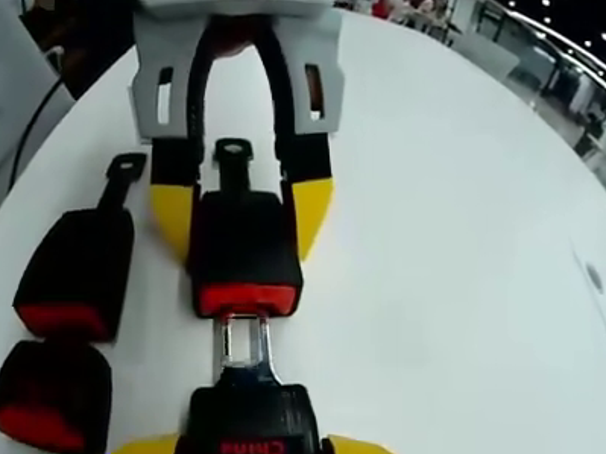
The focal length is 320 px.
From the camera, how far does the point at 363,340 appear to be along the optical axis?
0.545 ft

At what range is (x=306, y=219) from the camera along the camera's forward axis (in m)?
0.173

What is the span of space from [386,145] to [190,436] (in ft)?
1.013

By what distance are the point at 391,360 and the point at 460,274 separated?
0.327 feet

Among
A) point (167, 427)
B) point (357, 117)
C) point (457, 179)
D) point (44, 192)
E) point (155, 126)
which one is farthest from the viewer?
point (357, 117)

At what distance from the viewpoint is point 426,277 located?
20.9 cm

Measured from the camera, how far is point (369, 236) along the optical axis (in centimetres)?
22.2

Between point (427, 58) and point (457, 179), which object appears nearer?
point (457, 179)

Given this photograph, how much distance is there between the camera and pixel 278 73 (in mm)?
151

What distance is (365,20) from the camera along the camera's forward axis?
44.35 inches

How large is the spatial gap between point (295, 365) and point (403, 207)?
0.526ft

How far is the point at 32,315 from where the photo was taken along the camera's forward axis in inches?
4.10

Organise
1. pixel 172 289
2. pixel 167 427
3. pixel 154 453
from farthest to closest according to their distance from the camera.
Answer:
pixel 172 289, pixel 167 427, pixel 154 453

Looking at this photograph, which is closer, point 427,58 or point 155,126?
point 155,126

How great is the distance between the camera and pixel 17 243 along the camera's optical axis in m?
0.154

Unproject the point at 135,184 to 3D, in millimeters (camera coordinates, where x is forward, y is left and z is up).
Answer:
(211, 119, 35)

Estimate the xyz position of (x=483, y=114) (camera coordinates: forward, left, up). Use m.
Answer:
(0.555, -0.373, 0.238)

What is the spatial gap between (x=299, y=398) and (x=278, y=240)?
78mm

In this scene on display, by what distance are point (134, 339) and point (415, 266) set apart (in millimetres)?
181

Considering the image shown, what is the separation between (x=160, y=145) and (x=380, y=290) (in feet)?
0.486

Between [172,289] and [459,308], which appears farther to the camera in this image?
[459,308]

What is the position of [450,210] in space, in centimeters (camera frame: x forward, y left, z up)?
(27.2, -13.4, 1.9)

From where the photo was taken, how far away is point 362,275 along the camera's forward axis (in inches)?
7.73
